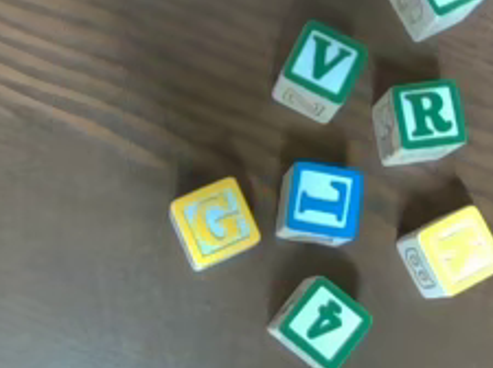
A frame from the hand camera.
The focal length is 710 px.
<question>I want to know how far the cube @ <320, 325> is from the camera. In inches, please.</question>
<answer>Its depth is about 11.6 in.</answer>
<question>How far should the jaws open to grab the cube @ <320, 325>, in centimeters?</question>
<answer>That'd be about 3.3 cm.</answer>
